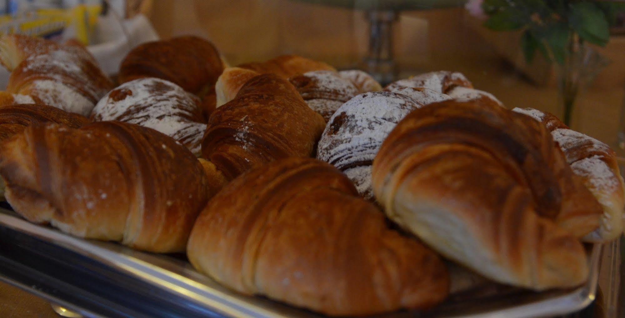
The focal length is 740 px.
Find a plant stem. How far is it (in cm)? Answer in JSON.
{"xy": [570, 80], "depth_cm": 67.4}
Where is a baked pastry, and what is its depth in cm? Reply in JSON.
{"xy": [487, 192], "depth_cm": 37.7}
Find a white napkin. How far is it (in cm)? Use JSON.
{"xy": [119, 40], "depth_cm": 80.4}
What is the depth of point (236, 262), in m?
0.390
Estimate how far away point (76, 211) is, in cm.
41.5
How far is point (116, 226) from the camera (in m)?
0.420
